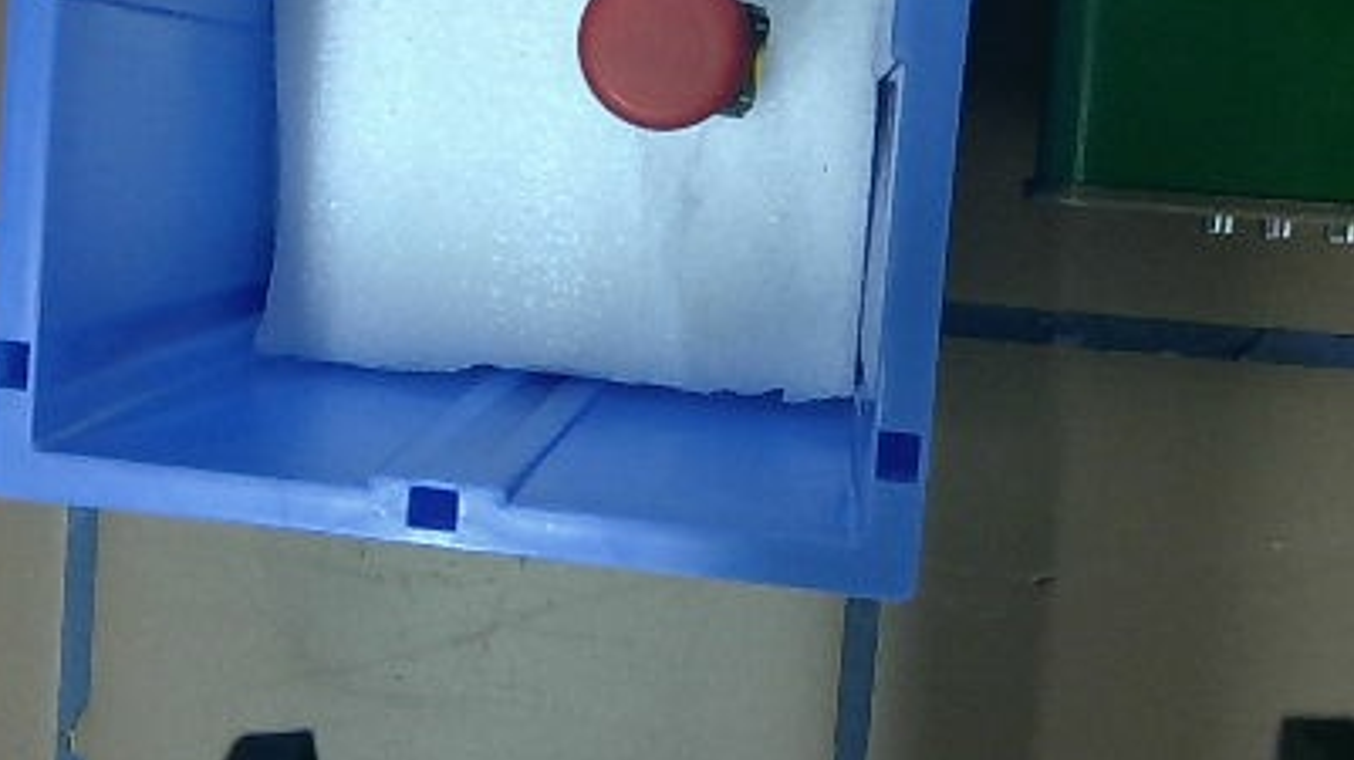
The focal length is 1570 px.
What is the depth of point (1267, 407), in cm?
44.1
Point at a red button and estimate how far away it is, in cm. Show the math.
Pixel: (666, 32)
Edges: (589, 82), (740, 7)
Span in pixels = √((740 − 589)² + (82 − 7)²) = 169 px
Real span ≈ 3.7 cm
Depth = focal length × real span / span in pixels = 1570 × 3.7 / 169 = 34.4 cm
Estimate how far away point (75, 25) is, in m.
0.342
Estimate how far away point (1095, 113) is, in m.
0.371
